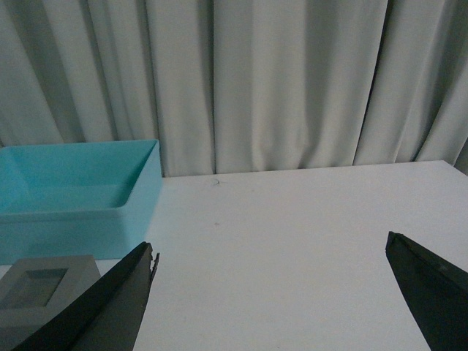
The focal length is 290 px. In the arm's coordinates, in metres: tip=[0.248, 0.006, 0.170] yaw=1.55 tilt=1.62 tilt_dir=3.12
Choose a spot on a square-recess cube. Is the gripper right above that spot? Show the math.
Square-recess cube: pixel (46, 293)
Going straight down, the gripper lands: below the picture
Error right in the picture ≈ -0.227 m
Error up in the picture ≈ 0.150 m
Picture right, in the arm's axes = (cos(yaw), sin(yaw)) = (cos(1.55), sin(1.55)) = (0.021, 1.000)
Picture up, in the arm's axes = (-sin(yaw), cos(yaw)) = (-1.000, 0.021)
Move = error right × picture right + error up × picture up = -0.227 × (0.021, 1.000) + 0.150 × (-1.000, 0.021) = (-0.155, -0.224) m
Target = tip + move = (0.248, 0.006) + (-0.155, -0.224) = (0.093, -0.218) m
Length of the move = √((-0.155)² + (-0.224)²) = 0.272 m
Lined up (within 0.02 m)? 0.272 ≥ 0.02, so no
